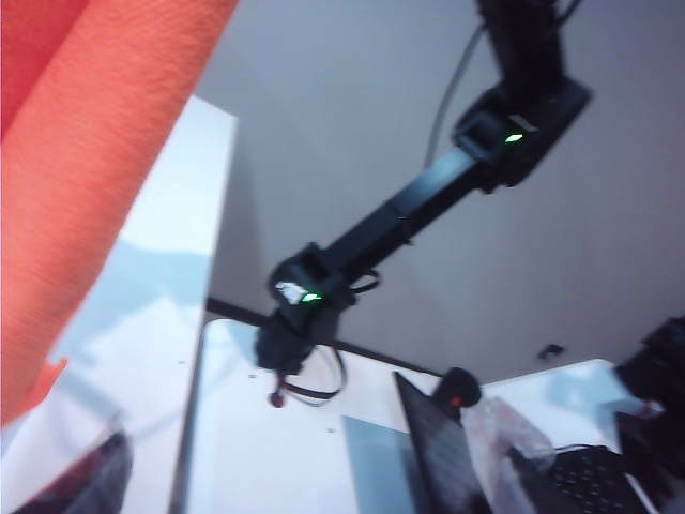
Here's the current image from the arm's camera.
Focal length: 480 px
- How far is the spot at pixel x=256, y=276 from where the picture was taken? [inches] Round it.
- The spot at pixel x=256, y=276 sits about 57 inches away.
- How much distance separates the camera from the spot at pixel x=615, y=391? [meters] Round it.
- I'd say 0.71 meters.
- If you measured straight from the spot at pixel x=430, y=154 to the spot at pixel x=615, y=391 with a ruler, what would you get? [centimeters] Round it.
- Straight line: 75 centimeters.
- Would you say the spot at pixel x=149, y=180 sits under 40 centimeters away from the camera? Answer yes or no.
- no
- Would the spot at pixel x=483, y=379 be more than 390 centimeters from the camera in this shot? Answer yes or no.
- no
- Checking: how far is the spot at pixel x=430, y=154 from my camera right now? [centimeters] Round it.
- Roughly 127 centimeters from the viewpoint.
